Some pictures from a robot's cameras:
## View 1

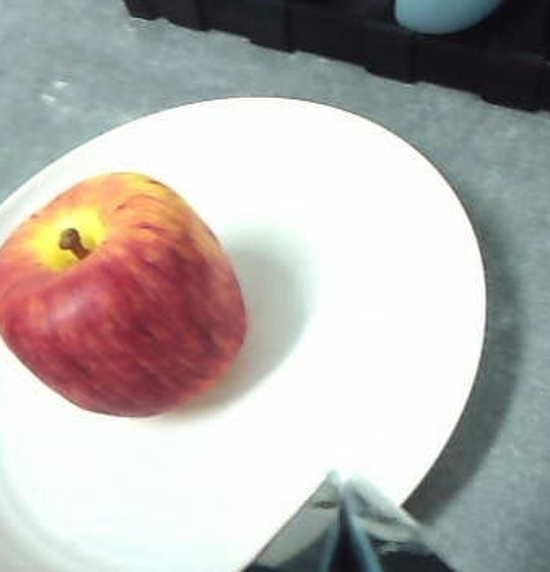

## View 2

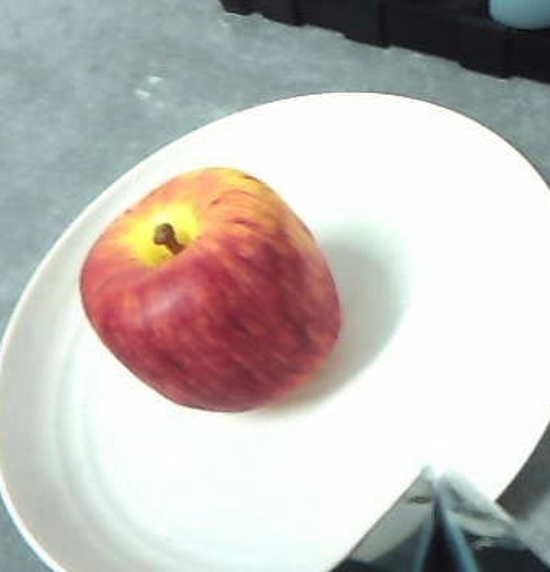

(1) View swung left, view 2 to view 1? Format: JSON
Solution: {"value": "no"}
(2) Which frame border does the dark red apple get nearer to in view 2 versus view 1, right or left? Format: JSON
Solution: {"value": "right"}
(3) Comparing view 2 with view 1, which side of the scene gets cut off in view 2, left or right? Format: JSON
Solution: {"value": "right"}
